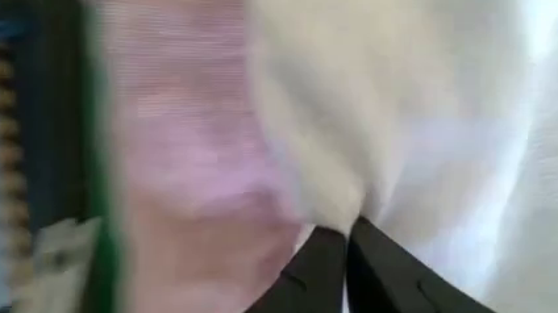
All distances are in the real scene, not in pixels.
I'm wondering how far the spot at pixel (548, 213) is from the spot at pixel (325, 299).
5.8 inches.
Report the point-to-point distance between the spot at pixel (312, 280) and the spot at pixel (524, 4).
5.2 inches.
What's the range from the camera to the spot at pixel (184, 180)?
6.6 inches.
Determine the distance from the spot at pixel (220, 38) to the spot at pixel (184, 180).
2.2 inches.
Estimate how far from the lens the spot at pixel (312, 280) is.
2.7 inches.
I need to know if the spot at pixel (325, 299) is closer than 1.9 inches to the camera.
Nope.
